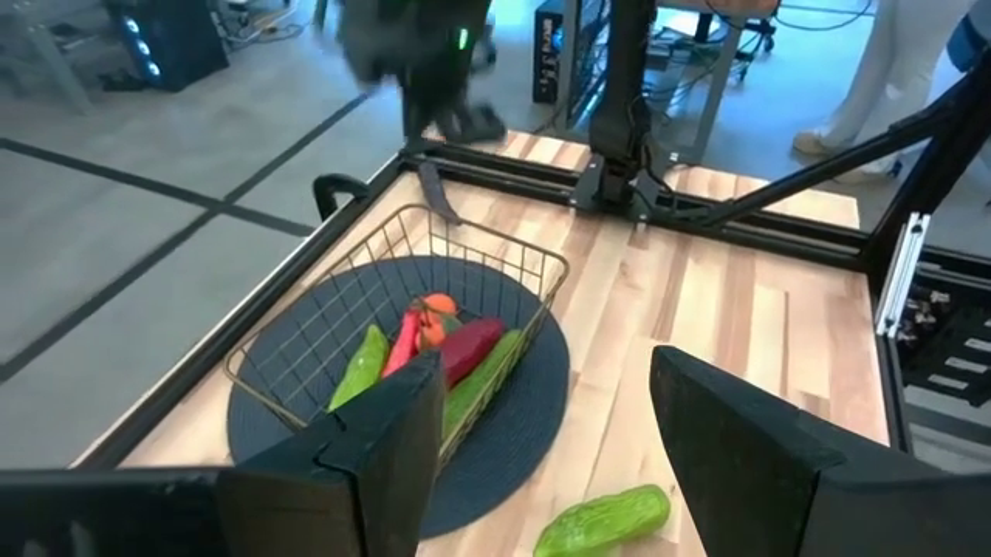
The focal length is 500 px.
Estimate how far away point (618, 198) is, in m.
0.751
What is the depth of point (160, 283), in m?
1.882
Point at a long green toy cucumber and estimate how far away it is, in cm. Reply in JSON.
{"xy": [613, 519], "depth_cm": 42.6}
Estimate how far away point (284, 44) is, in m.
3.598
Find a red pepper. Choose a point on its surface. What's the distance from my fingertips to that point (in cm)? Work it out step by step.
Where the fingertips would meet: pixel (546, 371), depth ≈ 11.0 cm
Red pepper: pixel (469, 342), depth ≈ 54.4 cm
Ahead = object depth − fingertip depth = 54.4 − 11.0 = 43.4 cm
Right of the fingertips ≈ -4.3 cm
Down from the fingertips ≈ 4.4 cm
Total distance = √(ahead² + right² + down²) = √(43.4² + (-4.3)² + 4.4²) = 43.8 cm
